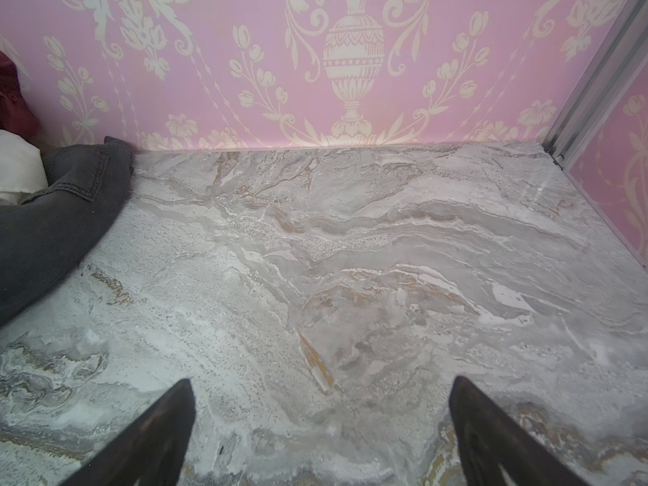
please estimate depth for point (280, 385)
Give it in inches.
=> The depth is 9 inches.
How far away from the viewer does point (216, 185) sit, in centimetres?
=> Somewhere near 38 centimetres.
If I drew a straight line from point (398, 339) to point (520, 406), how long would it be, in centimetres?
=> 9 centimetres
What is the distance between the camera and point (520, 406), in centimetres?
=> It's roughly 21 centimetres from the lens.
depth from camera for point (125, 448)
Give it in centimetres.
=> Approximately 6 centimetres.
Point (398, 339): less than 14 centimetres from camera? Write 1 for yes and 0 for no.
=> 0
